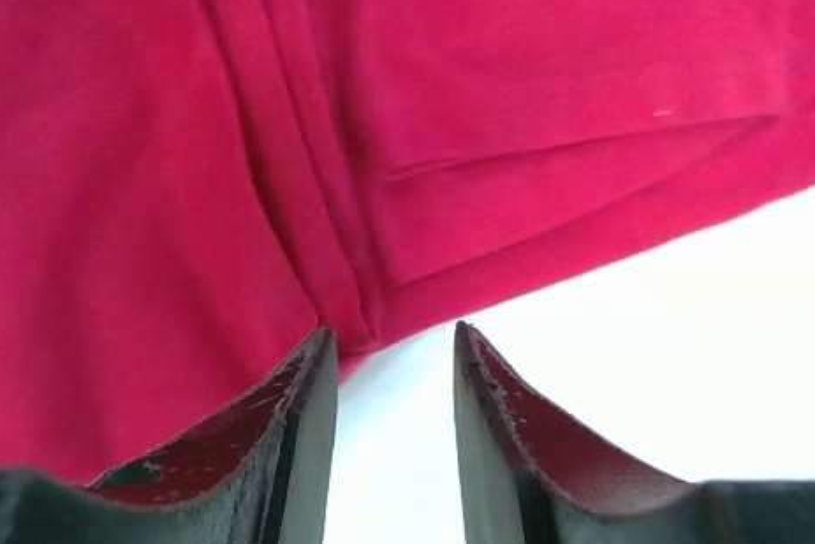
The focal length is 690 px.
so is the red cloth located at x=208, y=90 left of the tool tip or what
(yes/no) yes
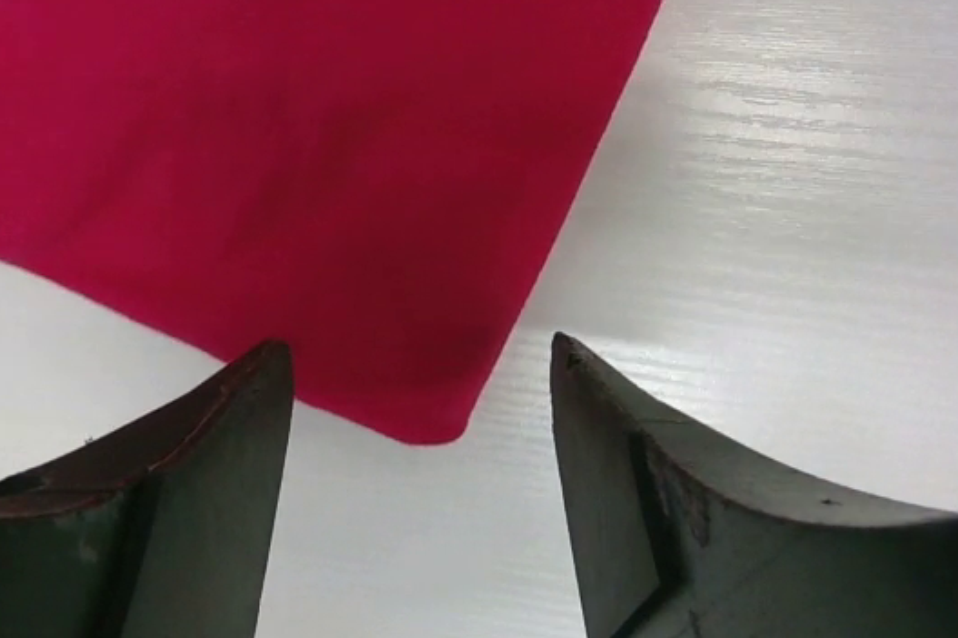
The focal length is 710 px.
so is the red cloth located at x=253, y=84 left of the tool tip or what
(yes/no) yes
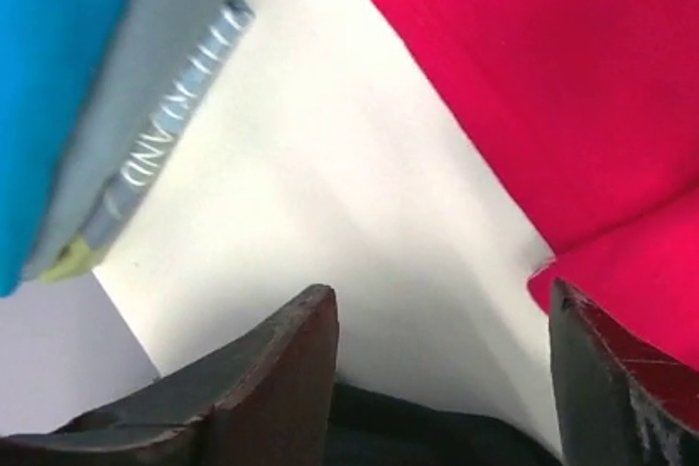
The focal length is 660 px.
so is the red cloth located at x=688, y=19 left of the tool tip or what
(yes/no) no
